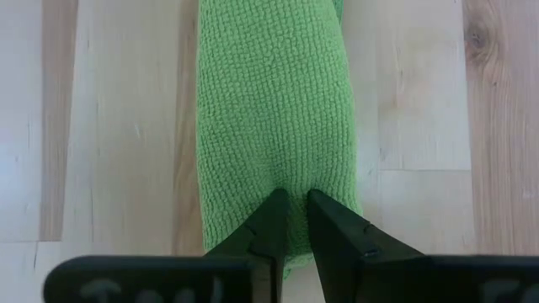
Estimate the distance from the fingertips to the green towel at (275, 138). Answer in a sentence. -> The Euclidean distance from the gripper fingertips to the green towel is 2.6cm.
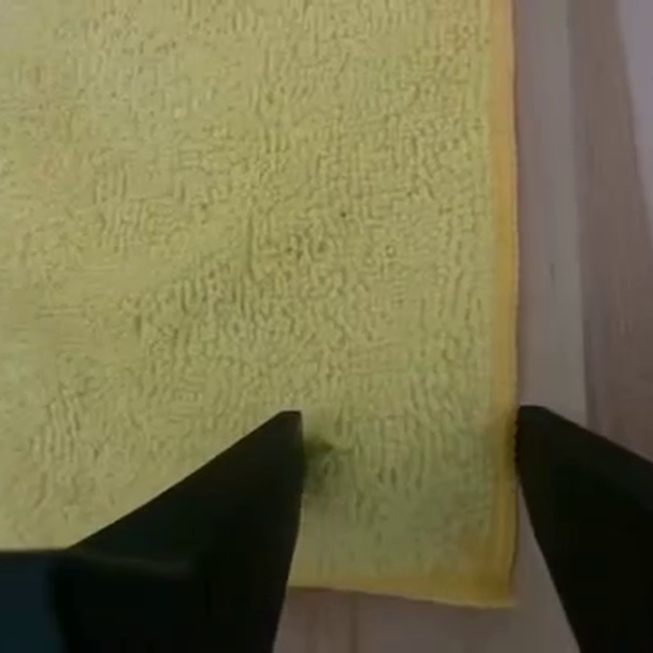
Estimate the distance from the fingertips to the towel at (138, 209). Answer in a sentence. -> The Euclidean distance from the gripper fingertips to the towel is 7.3cm.
